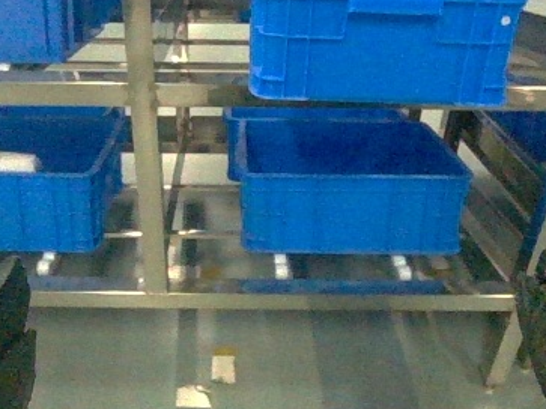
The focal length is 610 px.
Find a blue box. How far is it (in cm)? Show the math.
Position in the image: (400, 18)
Opposite edges: (253, 14), (516, 20)
Span in the image = √((516 − 253)² + (20 − 14)²) = 263 px
Physical span ≈ 30.8 cm
Depth = focal length × physical span ÷ span in the image = 610 × 30.8 ÷ 263 = 71.4 cm
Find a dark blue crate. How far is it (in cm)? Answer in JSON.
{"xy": [50, 209], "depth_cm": 112.0}
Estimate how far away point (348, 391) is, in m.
1.201
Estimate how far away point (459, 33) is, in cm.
71.0
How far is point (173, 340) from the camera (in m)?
1.312
